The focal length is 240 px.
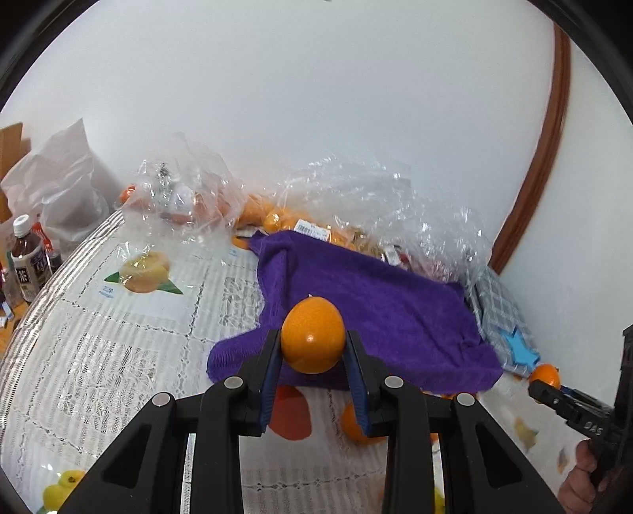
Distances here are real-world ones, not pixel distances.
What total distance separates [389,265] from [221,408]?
0.359m

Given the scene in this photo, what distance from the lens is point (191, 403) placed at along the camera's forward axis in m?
0.068

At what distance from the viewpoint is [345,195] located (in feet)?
1.436

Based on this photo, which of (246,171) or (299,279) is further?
(246,171)

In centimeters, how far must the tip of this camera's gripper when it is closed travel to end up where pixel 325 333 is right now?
2.8

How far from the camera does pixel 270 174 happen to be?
0.428 m

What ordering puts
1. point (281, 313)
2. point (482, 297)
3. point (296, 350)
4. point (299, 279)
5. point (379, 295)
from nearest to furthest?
1. point (296, 350)
2. point (281, 313)
3. point (299, 279)
4. point (379, 295)
5. point (482, 297)

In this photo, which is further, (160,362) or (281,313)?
(281,313)

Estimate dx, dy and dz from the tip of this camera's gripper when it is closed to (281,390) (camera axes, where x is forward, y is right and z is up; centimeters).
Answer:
(4.7, -2.5, -5.9)

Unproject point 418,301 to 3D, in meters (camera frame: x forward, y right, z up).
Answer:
(0.382, 0.178, -0.046)

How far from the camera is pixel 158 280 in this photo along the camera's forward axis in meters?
0.215

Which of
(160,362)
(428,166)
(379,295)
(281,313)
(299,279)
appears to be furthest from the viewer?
(428,166)

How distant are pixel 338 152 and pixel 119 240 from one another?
0.407 meters

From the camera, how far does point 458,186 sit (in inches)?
20.26

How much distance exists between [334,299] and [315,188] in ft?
0.714

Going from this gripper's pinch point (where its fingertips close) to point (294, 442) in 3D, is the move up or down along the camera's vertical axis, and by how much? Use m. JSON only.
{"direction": "down", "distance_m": 0.086}

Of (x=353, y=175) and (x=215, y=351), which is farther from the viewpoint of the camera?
(x=353, y=175)

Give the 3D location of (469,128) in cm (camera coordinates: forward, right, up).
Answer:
(42.8, 38.8, 36.1)

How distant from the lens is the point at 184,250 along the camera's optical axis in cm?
27.0

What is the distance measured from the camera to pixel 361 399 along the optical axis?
0.247 feet

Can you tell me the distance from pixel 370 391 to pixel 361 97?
19.49 inches

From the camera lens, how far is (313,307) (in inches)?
4.49

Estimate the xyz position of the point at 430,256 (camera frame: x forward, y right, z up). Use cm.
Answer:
(45.9, 24.3, 3.5)

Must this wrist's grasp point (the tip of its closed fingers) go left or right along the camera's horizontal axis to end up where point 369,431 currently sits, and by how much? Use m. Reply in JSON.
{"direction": "right", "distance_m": 0.019}

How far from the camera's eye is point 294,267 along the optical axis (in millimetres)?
318

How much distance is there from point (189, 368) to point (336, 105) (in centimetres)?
47.2

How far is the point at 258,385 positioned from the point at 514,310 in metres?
0.660
